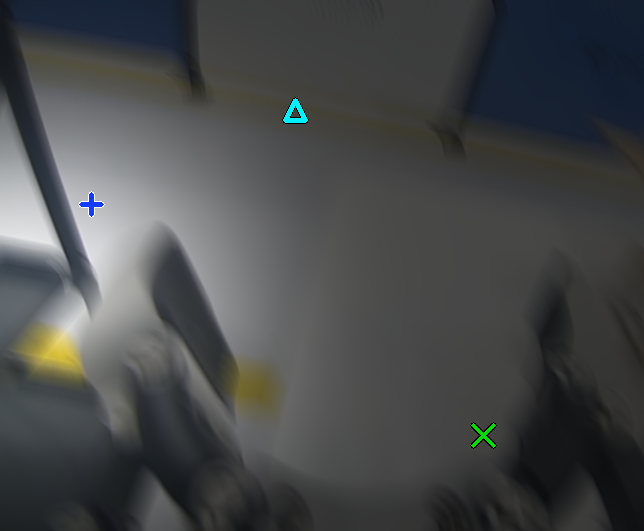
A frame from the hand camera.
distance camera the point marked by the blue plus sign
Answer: 131.6 cm
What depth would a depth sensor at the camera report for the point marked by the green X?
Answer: 26.8 cm
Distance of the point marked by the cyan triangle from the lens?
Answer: 207.2 cm
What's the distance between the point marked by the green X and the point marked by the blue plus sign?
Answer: 140.0 cm
